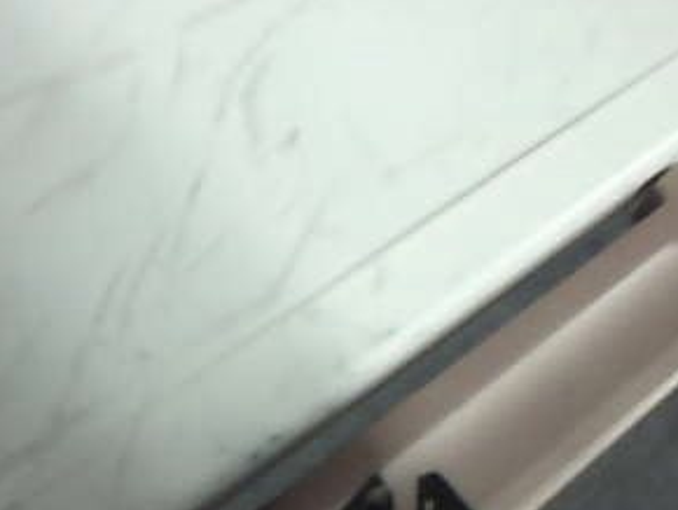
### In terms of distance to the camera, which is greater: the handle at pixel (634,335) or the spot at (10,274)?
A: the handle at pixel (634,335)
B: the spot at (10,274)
A

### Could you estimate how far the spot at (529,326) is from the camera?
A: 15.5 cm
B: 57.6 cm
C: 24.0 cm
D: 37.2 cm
A

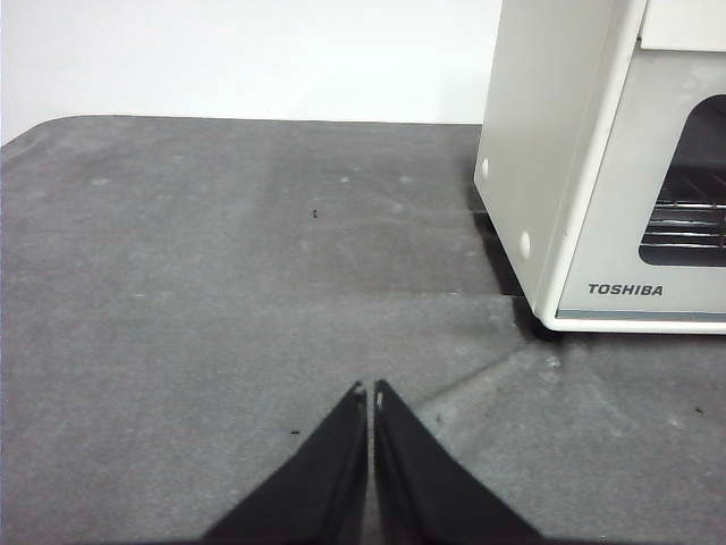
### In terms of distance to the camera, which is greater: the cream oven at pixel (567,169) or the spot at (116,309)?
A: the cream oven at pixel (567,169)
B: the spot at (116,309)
B

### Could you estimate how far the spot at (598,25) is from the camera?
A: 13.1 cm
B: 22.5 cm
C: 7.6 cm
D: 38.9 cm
B

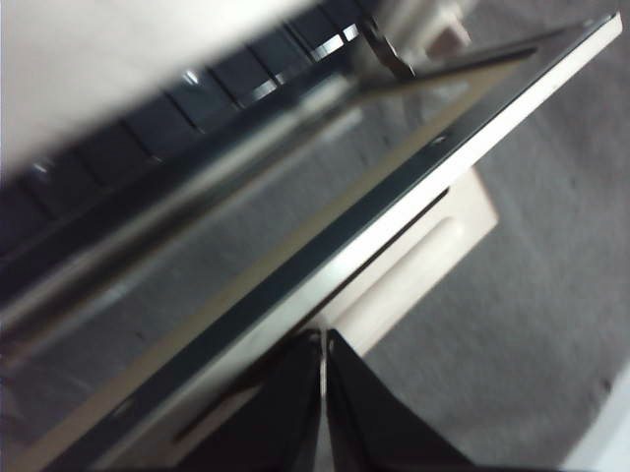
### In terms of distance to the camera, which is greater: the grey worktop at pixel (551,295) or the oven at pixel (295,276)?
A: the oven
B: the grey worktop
B

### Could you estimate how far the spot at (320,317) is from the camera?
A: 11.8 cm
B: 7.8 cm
A

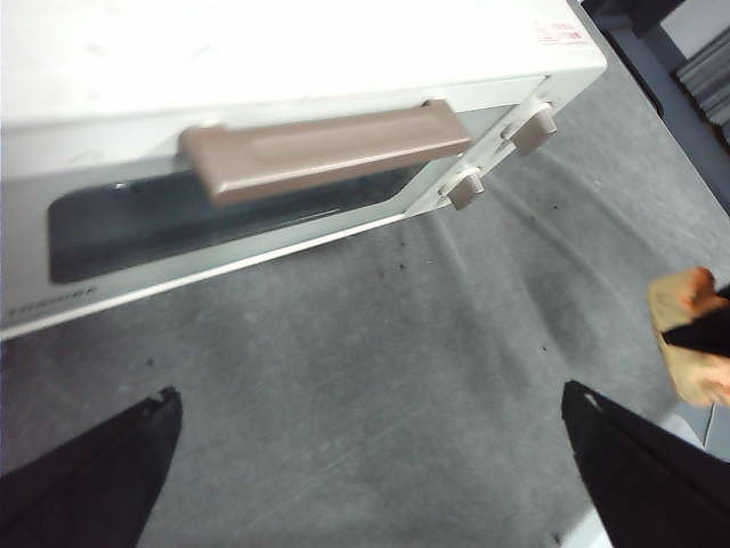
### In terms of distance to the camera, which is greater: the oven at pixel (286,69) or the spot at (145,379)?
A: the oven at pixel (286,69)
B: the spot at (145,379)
B

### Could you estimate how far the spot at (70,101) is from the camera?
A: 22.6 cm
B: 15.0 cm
B

